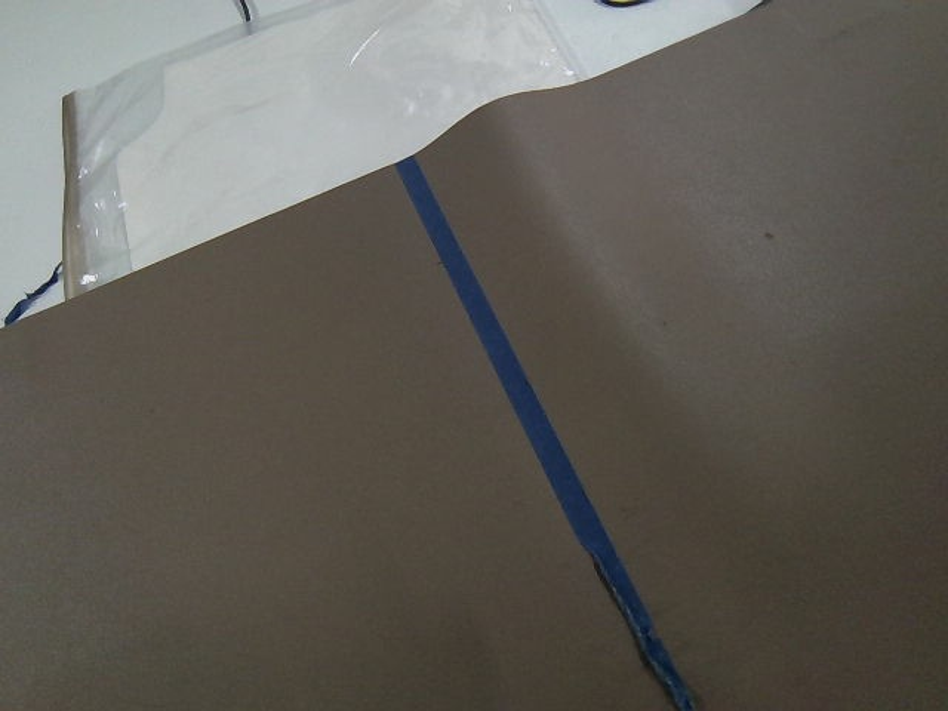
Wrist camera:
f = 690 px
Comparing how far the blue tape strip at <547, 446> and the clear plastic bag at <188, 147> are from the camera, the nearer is the blue tape strip.
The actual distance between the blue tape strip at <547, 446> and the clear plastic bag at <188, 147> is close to 38.5 cm.
